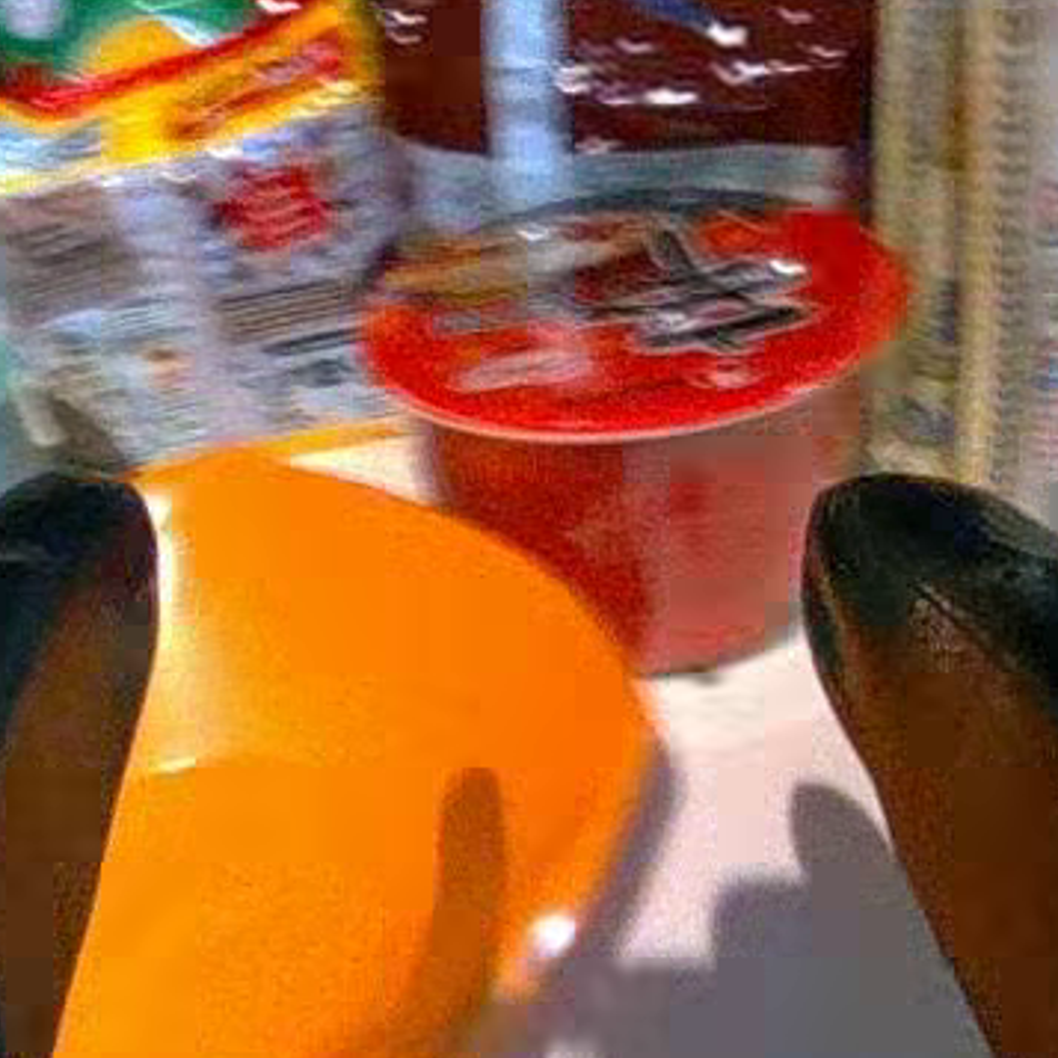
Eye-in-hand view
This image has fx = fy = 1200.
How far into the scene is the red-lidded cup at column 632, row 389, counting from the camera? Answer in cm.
25.7 cm or so.
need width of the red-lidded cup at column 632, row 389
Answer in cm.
It measures about 9.7 cm.
